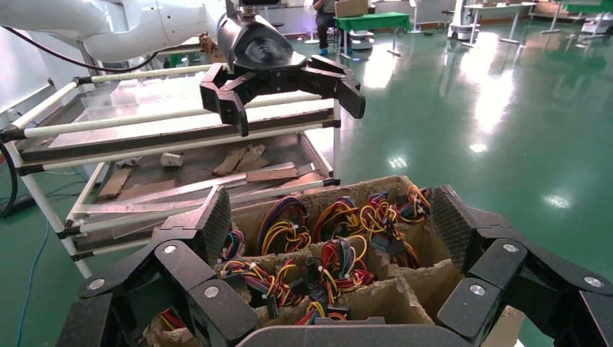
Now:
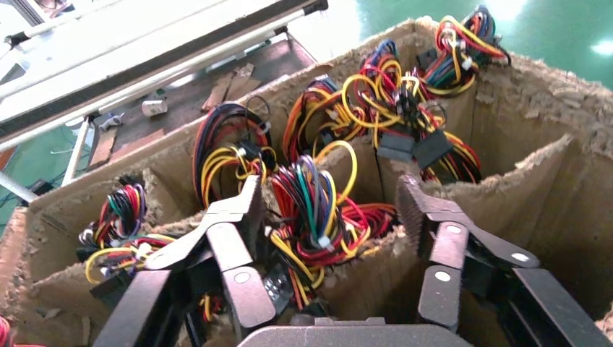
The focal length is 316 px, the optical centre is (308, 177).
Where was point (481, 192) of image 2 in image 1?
[416, 274]
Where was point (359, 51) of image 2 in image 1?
[367, 185]
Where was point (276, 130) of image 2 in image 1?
[310, 217]
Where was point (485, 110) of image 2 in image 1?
[427, 234]
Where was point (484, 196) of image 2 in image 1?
[418, 276]
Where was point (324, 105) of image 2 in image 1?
[346, 212]
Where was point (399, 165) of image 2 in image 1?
[379, 252]
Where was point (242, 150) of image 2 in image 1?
[296, 226]
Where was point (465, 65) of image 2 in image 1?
[419, 211]
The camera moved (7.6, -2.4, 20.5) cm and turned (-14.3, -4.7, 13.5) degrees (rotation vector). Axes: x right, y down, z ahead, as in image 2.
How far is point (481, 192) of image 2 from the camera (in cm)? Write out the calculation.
In image 1: (416, 274)
Lens distortion: small
Corrected for the turn = (416, 274) rotated by (14.3, 4.7, -13.5) degrees = (452, 164)
Disparity in x = 452 - 481 = -29 px
Pixels from centre = 452 - 308 = 144 px
Depth = (focal length * move right - pixels from centre * move ahead) / disparity = (316 * 7.6 - 144 * 20.5) / (-29) = (2401.6 - 2952) / (-29) = -550.4 / (-29) = 19.0 cm
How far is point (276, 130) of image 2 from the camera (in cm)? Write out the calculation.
In image 1: (310, 217)
Lens distortion: small
Corrected for the turn = (310, 217) rotated by (14.3, 4.7, -13.5) degrees = (336, 134)
Disparity in x = 336 - 276 = 60 px
Pixels from centre = 336 - 308 = 28 px
Depth = (focal length * move right - pixels from centre * move ahead) / disparity = (316 * 7.6 - 28 * 20.5) / 60 = (2401.6 - 574) / 60 = 1827.6 / 60 = 30.5 cm
